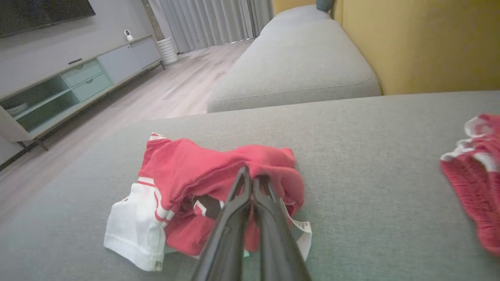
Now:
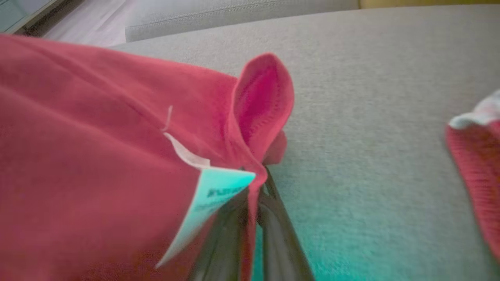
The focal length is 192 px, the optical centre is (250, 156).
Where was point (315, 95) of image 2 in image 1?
[362, 146]
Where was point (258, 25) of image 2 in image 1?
[315, 106]
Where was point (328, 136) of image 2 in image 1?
[373, 166]
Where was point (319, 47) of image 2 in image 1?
[359, 120]
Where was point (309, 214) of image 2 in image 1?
[368, 202]
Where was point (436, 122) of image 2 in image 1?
[436, 160]
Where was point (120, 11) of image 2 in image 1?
[182, 86]
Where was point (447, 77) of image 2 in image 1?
[442, 137]
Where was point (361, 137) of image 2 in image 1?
[392, 167]
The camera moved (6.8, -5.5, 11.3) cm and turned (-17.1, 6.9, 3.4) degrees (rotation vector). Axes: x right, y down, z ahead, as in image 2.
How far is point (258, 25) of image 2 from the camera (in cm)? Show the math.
Match in image 1: (315, 106)
Lens distortion: small
With the camera's turn undone = (315, 106) rotated by (17.1, -6.9, -3.4) degrees = (292, 37)
Disparity in x = 292 - 258 = 34 px
Pixels from centre = 292 - 250 = 42 px
Depth = (focal length × move right - pixels from centre × move ahead) / disparity = (192 × 6.8 - 42 × 11.3) / 34 = (1305.6 - 474.6) / 34 = 831 / 34 = 24.4 cm
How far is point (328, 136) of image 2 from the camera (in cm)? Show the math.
Match in image 1: (373, 166)
Lens distortion: small
With the camera's turn undone = (373, 166) rotated by (17.1, -6.9, -3.4) degrees = (345, 102)
Disparity in y = 102 - 136 = -34 px
Pixels from centre = 102 - 156 = -54 px
Depth = (focal length × move down - pixels from centre × move ahead) / disparity = (192 × (-5.5) - (-54) × 11.3) / (-34) = (-1056 - (-610.2)) / (-34) = -445.8 / (-34) = 13.1 cm
